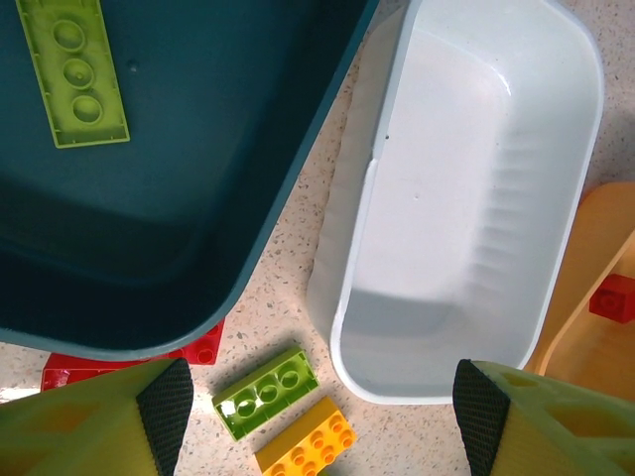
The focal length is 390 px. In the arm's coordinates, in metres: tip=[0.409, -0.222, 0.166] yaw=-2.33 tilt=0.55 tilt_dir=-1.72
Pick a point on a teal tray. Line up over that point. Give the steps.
Teal tray: pixel (179, 198)
Where the gripper would land: (235, 285)
Gap right in the picture ≈ -0.015 m
Gap up in the picture ≈ 0.035 m
Picture right, in the arm's axes = (cos(yaw), sin(yaw)) = (cos(-2.33), sin(-2.33)) = (-0.688, -0.725)
Picture up, in the arm's axes = (-sin(yaw), cos(yaw)) = (0.725, -0.688)
Move = gap right * picture right + gap up * picture up = -0.015 * (-0.688, -0.725) + 0.035 * (0.725, -0.688) = (0.036, -0.013) m
Goal = tip + move = (0.409, -0.222) + (0.036, -0.013) = (0.445, -0.235) m
Length of the move = sqrt(0.036^2 + (-0.013)^2) = 0.038 m
Lined up before the move (within 0.02 m)? 0.038 >= 0.02, so no
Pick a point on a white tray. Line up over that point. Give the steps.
White tray: pixel (476, 198)
Where the gripper would land: (235, 285)
Gap right in the picture ≈ 0.205 m
Gap up in the picture ≈ 0.029 m
Picture right, in the arm's axes = (cos(yaw), sin(yaw)) = (cos(-2.33), sin(-2.33)) = (-0.688, -0.725)
Picture up, in the arm's axes = (-sin(yaw), cos(yaw)) = (0.725, -0.688)
Move = gap right * picture right + gap up * picture up = 0.205 * (-0.688, -0.725) + 0.029 * (0.725, -0.688) = (-0.120, -0.169) m
Goal = tip + move = (0.409, -0.222) + (-0.120, -0.169) = (0.289, -0.391) m
Length of the move = sqrt((-0.120)^2 + (-0.169)^2) = 0.207 m
Lined up before the move (within 0.02 m)? 0.207 >= 0.02, so no
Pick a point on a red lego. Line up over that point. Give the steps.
Red lego: pixel (614, 297)
Where the gripper would land: (235, 285)
Gap right in the picture ≈ 0.369 m
Gap up in the picture ≈ -0.068 m
Picture right, in the arm's axes = (cos(yaw), sin(yaw)) = (cos(-2.33), sin(-2.33)) = (-0.688, -0.725)
Picture up, in the arm's axes = (-sin(yaw), cos(yaw)) = (0.725, -0.688)
Move = gap right * picture right + gap up * picture up = 0.369 * (-0.688, -0.725) + (-0.068) * (0.725, -0.688) = (-0.303, -0.221) m
Goal = tip + move = (0.409, -0.222) + (-0.303, -0.221) = (0.106, -0.443) m
Length of the move = sqrt((-0.303)^2 + (-0.221)^2) = 0.375 m
Lined up before the move (within 0.02 m)? 0.375 >= 0.02, so no
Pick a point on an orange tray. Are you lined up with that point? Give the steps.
Orange tray: pixel (595, 328)
Where the gripper would land: (235, 285)
Gap right in the picture ≈ 0.384 m
Gap up in the picture ≈ -0.110 m
Picture right, in the arm's axes = (cos(yaw), sin(yaw)) = (cos(-2.33), sin(-2.33)) = (-0.688, -0.725)
Picture up, in the arm's axes = (-sin(yaw), cos(yaw)) = (0.725, -0.688)
Move = gap right * picture right + gap up * picture up = 0.384 * (-0.688, -0.725) + (-0.110) * (0.725, -0.688) = (-0.344, -0.203) m
Goal = tip + move = (0.409, -0.222) + (-0.344, -0.203) = (0.065, -0.425) m
Length of the move = sqrt((-0.344)^2 + (-0.203)^2) = 0.399 m
Lined up (within 0.02 m)? 0.399 >= 0.02, so no
